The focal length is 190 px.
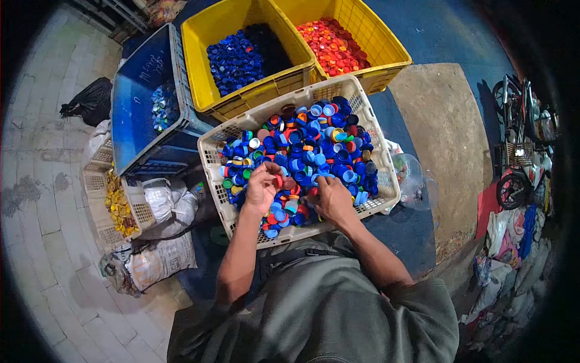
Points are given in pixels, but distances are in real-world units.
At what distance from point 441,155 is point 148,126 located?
2.143 metres

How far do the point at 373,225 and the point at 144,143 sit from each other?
1.559 meters

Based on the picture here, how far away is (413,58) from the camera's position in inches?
45.78

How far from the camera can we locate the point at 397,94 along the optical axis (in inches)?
48.28

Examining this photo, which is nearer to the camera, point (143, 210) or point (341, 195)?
point (341, 195)

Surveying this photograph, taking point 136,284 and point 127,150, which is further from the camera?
point 136,284

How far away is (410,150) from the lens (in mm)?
1211

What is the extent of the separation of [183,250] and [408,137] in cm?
201.6

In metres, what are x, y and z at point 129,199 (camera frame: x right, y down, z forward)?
(-0.621, 0.067, 0.553)

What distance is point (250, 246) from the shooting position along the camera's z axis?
1.283 feet

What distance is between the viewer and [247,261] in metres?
0.384

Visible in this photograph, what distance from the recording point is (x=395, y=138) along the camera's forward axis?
121.7 cm

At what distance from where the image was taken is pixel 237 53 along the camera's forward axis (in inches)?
28.39

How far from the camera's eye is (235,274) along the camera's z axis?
364mm

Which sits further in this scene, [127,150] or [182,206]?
[182,206]

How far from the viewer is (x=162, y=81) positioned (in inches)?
32.29

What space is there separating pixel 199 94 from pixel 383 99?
131.6cm

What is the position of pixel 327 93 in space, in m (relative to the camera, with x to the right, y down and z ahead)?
(0.124, -0.252, 0.472)

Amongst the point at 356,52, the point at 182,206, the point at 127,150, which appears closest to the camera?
the point at 127,150

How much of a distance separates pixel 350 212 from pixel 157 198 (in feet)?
2.770

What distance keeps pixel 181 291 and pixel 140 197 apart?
1219 mm

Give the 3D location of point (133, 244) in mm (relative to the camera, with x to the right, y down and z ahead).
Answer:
(-1040, 432, 914)

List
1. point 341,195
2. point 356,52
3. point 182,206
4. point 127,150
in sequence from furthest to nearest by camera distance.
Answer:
point 182,206, point 356,52, point 127,150, point 341,195
